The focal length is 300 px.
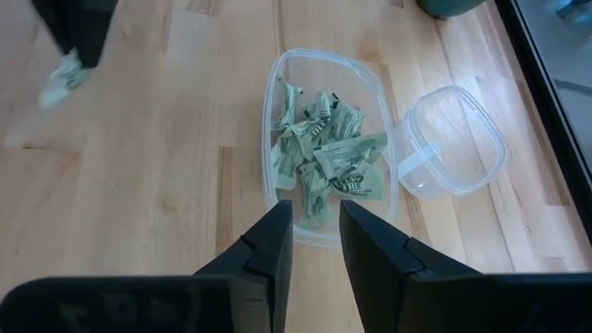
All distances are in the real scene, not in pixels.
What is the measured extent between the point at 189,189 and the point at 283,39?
171mm

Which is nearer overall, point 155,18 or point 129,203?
point 129,203

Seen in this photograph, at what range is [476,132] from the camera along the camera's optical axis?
33.5 centimetres

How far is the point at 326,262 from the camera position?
226 mm

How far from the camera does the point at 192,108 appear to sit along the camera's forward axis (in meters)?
0.235

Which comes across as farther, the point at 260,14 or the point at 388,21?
the point at 388,21

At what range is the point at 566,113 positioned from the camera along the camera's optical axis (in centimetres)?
37.5

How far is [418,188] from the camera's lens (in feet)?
0.849

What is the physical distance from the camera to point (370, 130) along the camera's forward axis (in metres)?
0.285

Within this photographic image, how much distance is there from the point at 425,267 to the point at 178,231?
174 millimetres

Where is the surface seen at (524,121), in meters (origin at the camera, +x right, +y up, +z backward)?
(0.287, 0.054, -0.373)

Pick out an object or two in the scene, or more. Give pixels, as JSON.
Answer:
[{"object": "clear shallow plastic container", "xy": [277, 139]}]

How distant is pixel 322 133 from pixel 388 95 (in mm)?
110

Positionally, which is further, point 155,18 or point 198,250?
point 155,18

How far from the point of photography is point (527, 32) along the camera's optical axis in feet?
1.382

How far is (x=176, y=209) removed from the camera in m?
0.205

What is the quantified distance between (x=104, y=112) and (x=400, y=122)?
0.255m

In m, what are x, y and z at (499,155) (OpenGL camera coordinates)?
(0.171, 0.007, -0.250)
